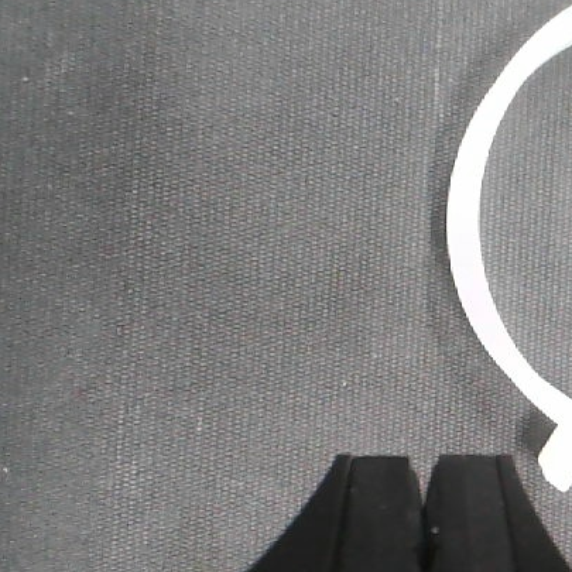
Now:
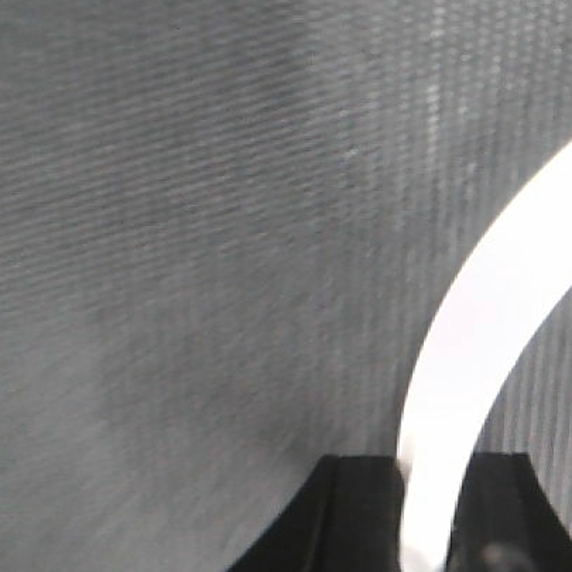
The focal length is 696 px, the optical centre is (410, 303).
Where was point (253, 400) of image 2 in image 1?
[359, 210]
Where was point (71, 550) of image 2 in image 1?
[245, 301]
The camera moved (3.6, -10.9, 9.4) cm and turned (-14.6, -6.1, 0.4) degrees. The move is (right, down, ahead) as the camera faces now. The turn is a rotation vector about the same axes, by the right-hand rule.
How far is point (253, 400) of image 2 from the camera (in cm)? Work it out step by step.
Match in image 1: (359, 210)
Lens distortion: small
Without the rotation = (359, 210) rotated by (14.6, 6.1, -0.4) degrees = (431, 19)
Disparity in y = 19 − 400 = -381 px
Pixels from centre = 19 − 303 = -284 px
Depth = (focal length × move down − pixels from centre × move ahead) / disparity = (696 × (-10.9) − (-284) × 9.4) / (-381) = (-7586.4 − (-2669.6)) / (-381) = -4916.8 / (-381) = 12.9 cm
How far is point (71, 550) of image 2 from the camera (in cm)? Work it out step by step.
Match in image 1: (245, 301)
Lens distortion: small
Without the rotation = (245, 301) rotated by (14.6, 6.1, -0.4) degrees = (317, 122)
Disparity in y = 122 − 550 = -428 px
Pixels from centre = 122 − 303 = -181 px
Depth = (focal length × move down − pixels from centre × move ahead) / disparity = (696 × (-10.9) − (-181) × 9.4) / (-428) = (-7586.4 − (-1701.4)) / (-428) = -5885 / (-428) = 13.8 cm
